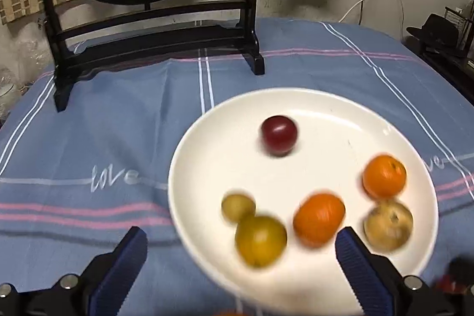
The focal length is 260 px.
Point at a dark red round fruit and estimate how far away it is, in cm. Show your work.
Position in the image: (278, 130)
Edge pixels: (279, 115), (279, 155)
Apparent size = 155 − 115 = 40 px
Real size ≈ 4.0 cm
Depth = focal length × real size / apparent size = 260 × 4.0 / 40 = 26.0 cm
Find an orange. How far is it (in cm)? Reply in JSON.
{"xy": [384, 176], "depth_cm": 21.0}
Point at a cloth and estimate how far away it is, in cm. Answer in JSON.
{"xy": [55, 189], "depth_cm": 23.2}
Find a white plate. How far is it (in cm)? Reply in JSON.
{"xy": [220, 157], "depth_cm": 25.9}
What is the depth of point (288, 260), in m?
0.192
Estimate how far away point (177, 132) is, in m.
0.298
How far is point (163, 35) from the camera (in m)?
0.393
